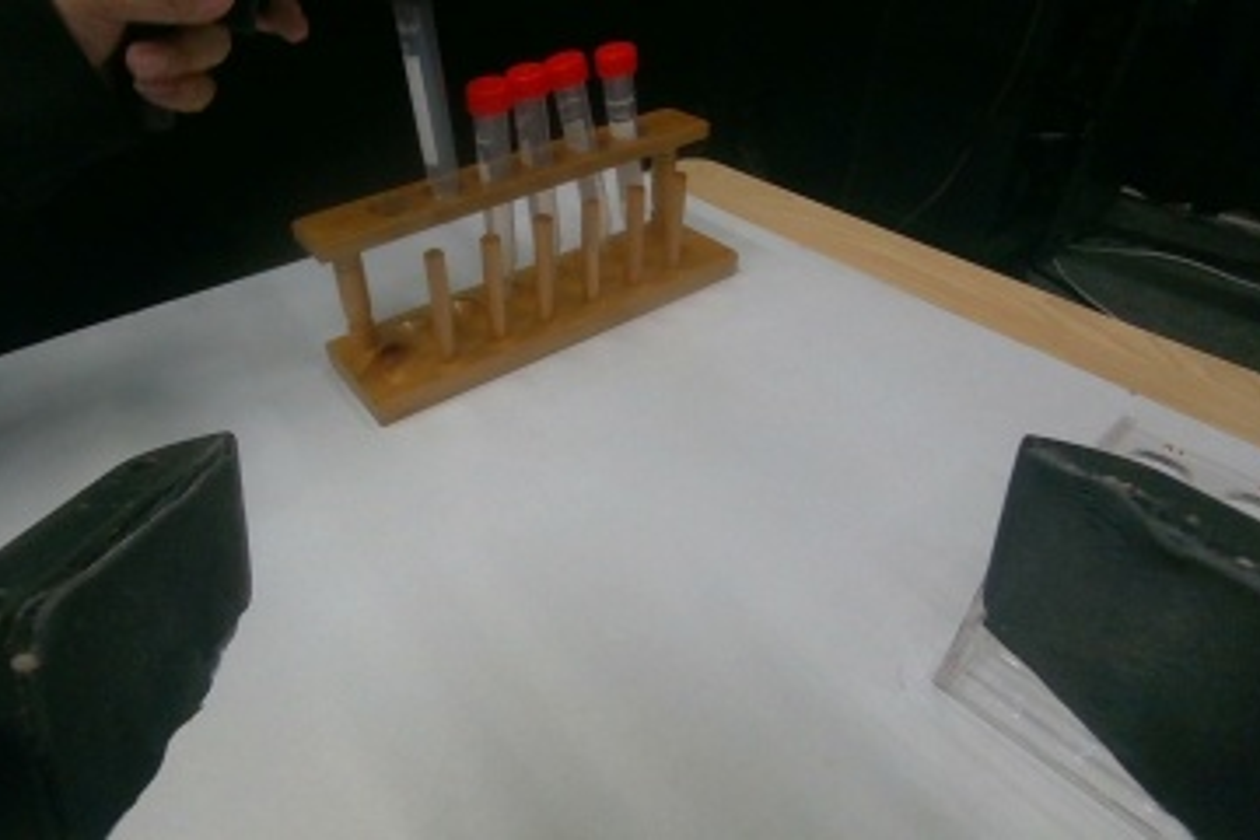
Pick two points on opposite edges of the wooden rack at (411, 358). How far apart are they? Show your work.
Physical size ≈ 19.7 cm
Edge pixels: (348, 318), (679, 214)
Size in the image = √((679 - 348)² + (318 - 214)²) = 347 px
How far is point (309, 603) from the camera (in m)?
0.293
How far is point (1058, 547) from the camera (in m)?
0.075
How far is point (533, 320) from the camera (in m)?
0.410
